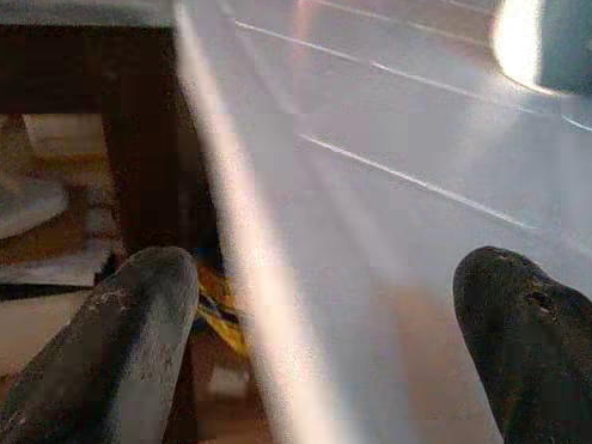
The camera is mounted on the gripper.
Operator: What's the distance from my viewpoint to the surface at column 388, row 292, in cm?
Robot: 13.6 centimetres.
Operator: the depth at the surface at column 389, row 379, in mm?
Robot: 111 millimetres.
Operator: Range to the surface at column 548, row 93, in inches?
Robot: 10.3 inches.
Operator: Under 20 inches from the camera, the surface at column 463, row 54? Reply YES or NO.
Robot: YES.
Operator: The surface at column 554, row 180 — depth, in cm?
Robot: 19.6 centimetres.
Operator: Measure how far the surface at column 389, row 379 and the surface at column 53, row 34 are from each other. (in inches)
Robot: 14.5 inches.
